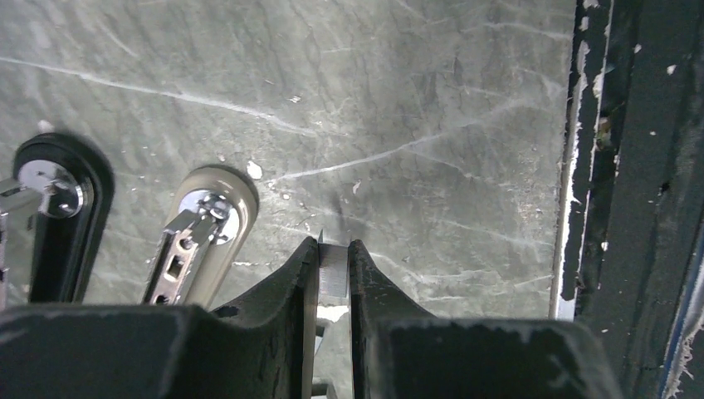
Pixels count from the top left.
The depth offset of pixel (521, 300) relative to pixel (240, 59) is 4.2 cm.
The distance from the camera to pixel (533, 238) comes out to 16.7 cm.
Comparing how far pixel (99, 244) and the black frame rail at (638, 165) are from the camera, the nearer is the black frame rail at (638, 165).
Relative to the camera, pixel (580, 289) is deeper than pixel (230, 118) by 2.6 cm.
The Euclidean distance from pixel (230, 118) to pixel (533, 238) measures 14.7 cm.
The distance between the lens and pixel (680, 92) is 13.5 cm.
The Euclidean distance from the black frame rail at (638, 165) to pixel (521, 300) measures 8.1 cm.
